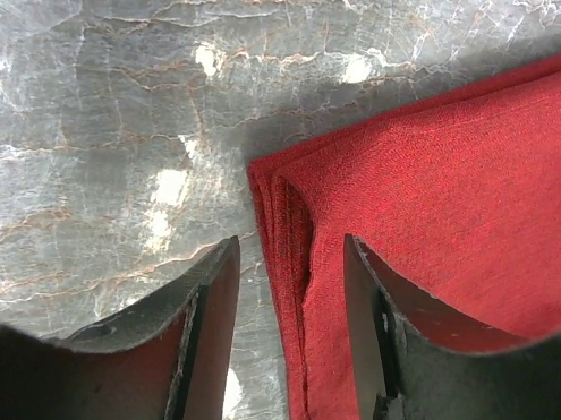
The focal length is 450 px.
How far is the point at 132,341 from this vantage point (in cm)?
6.9

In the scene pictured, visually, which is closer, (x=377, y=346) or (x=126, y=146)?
(x=377, y=346)

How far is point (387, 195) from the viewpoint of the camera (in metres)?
0.206

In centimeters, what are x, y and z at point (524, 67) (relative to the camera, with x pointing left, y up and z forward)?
(-11.8, 6.9, 20.7)

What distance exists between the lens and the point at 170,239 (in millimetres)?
182

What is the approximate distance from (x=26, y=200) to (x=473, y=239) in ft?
0.756

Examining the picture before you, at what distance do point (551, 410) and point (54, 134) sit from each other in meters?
0.148

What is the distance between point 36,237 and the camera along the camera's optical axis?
15.9 centimetres

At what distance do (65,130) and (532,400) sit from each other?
0.477 feet

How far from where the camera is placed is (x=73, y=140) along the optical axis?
14.6 centimetres

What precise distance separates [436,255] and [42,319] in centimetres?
20.0

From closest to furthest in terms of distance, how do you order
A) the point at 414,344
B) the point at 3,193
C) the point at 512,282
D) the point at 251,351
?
the point at 414,344 < the point at 3,193 < the point at 251,351 < the point at 512,282

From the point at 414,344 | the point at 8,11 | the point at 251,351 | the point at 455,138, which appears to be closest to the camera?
the point at 414,344

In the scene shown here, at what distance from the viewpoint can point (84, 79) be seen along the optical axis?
138 mm

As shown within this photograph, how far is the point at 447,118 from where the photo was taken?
189mm

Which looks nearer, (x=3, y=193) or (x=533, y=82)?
(x=3, y=193)

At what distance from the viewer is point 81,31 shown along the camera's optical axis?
130 mm

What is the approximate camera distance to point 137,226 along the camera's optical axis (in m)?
0.173

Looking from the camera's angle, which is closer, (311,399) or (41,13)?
(41,13)

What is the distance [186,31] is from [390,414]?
0.405ft

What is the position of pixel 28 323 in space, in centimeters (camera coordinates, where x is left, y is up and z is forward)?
(9.8, -4.4, 17.6)

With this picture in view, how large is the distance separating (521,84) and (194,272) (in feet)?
0.589

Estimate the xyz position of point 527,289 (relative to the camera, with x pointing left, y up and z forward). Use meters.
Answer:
(-0.184, -0.059, 0.325)
